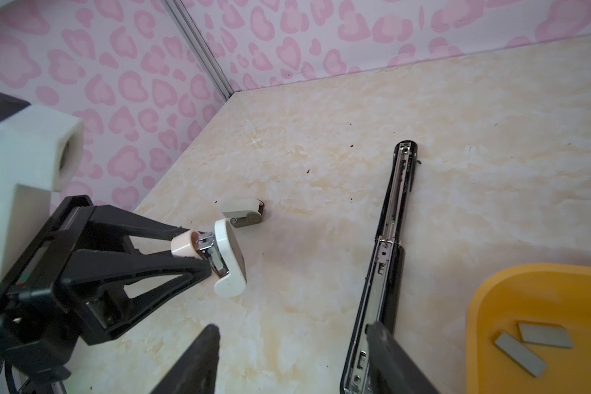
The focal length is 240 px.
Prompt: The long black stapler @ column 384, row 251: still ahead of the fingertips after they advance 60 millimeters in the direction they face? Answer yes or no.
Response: Yes.

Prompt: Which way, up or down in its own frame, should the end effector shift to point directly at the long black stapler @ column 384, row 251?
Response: Move down.

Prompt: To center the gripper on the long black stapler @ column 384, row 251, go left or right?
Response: Looks like right.

